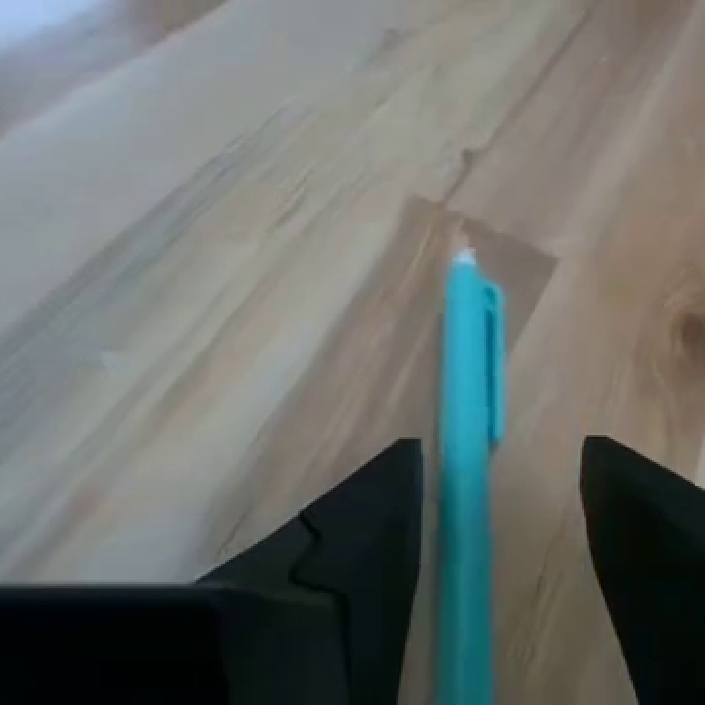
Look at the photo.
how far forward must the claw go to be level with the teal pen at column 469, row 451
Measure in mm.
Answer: 8
